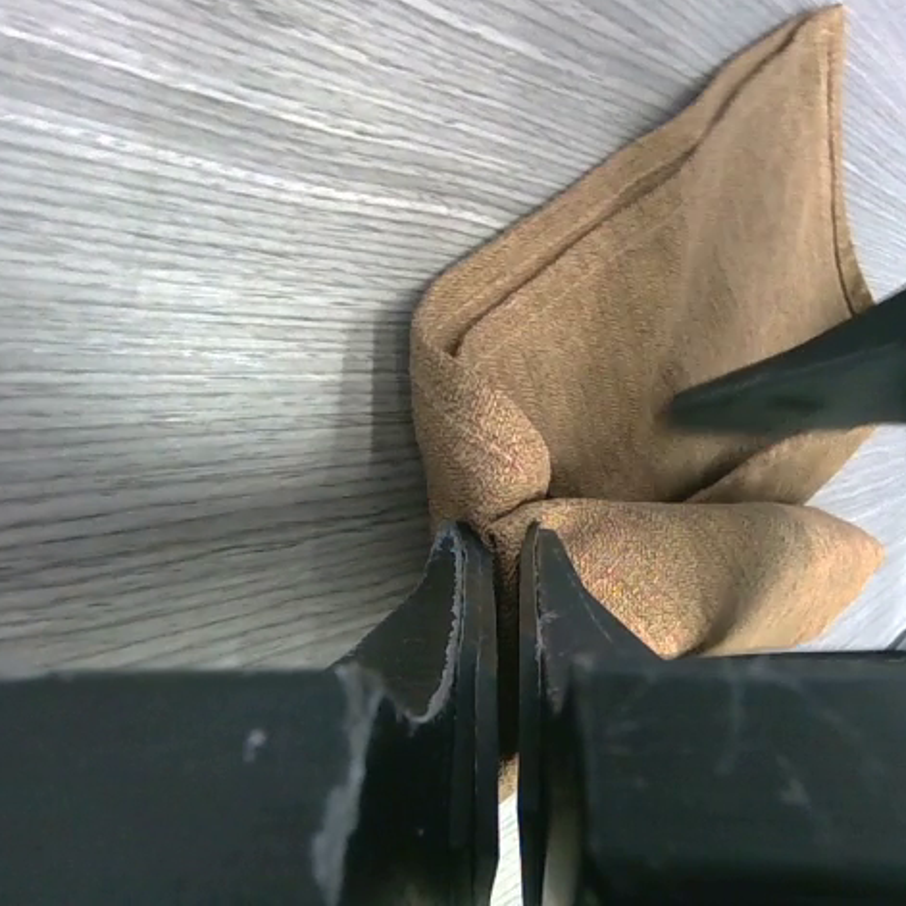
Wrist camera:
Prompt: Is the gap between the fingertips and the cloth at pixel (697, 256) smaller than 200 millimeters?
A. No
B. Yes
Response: B

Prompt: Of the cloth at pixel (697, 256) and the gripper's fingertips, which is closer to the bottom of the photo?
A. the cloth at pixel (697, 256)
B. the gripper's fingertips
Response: B

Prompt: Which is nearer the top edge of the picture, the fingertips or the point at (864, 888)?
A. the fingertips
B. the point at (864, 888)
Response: A

